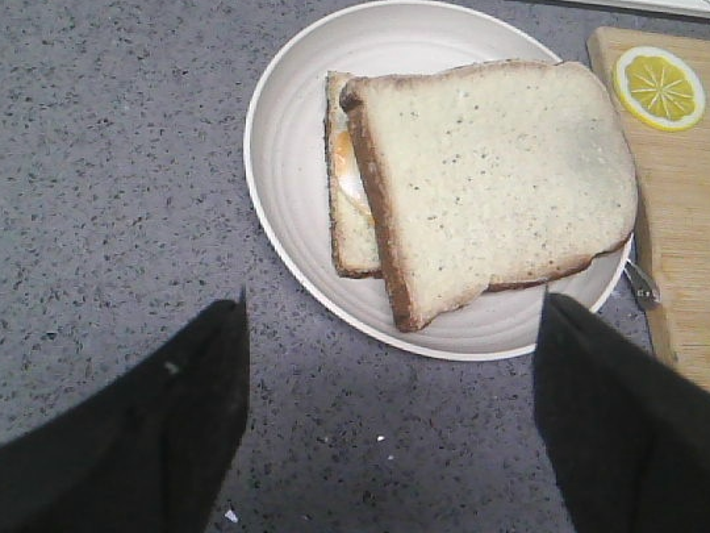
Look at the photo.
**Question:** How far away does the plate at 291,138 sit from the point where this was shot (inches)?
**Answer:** In this image, the depth of the plate at 291,138 is roughly 12.9 in.

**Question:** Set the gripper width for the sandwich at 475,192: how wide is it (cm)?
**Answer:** The width across the sandwich at 475,192 works out to 10.6 cm.

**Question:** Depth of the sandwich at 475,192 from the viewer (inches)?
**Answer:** The z-distance from the camera to the sandwich at 475,192 is 11.6 in.

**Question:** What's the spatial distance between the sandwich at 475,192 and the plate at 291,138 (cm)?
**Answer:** In the real scene, the sandwich at 475,192 and the plate at 291,138 are separated by 9.8 cm, point to point.

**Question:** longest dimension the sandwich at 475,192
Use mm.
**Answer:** The maximum extent of the sandwich at 475,192 is roughly 157 mm.

